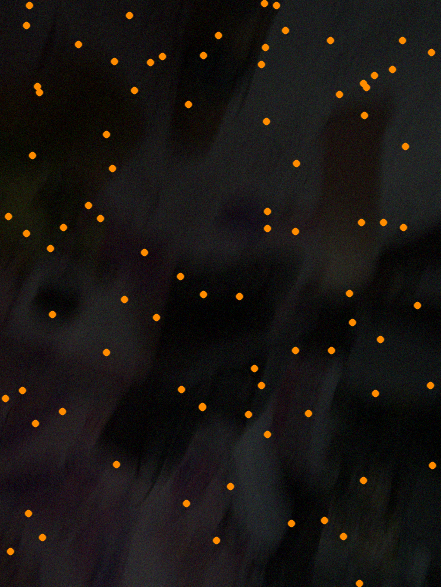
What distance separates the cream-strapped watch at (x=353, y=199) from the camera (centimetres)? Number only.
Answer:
6.9
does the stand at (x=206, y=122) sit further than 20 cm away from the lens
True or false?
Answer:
true
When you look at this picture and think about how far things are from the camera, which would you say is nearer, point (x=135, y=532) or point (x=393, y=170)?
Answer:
point (x=393, y=170)
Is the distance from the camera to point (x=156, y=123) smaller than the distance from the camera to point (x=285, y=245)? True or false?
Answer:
true
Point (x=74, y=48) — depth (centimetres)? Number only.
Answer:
32.1
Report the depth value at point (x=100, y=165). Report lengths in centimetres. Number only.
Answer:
33.7
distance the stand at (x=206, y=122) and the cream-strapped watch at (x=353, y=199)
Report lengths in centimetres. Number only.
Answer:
24.7
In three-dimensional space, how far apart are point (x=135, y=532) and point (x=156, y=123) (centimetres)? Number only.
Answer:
81.9
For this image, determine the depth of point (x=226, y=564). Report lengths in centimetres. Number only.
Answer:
63.0
